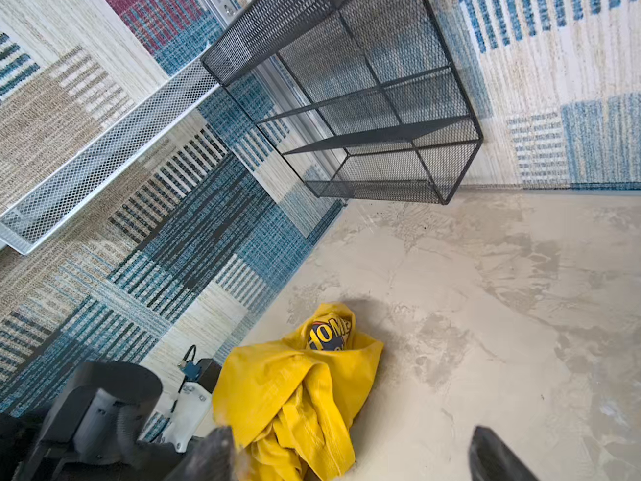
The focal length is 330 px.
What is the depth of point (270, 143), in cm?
72.9
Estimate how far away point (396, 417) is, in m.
0.39
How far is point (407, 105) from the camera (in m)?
0.53
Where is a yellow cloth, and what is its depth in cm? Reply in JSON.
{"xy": [289, 395], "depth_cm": 32.7}
